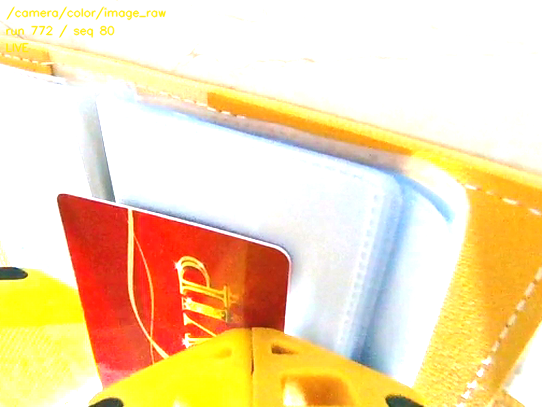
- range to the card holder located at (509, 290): 2.5in
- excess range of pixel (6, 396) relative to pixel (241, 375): 1.7in
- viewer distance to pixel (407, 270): 2.7in
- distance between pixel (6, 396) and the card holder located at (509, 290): 4.9in
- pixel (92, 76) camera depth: 3.4in
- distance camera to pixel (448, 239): 2.5in
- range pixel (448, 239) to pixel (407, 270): 0.4in
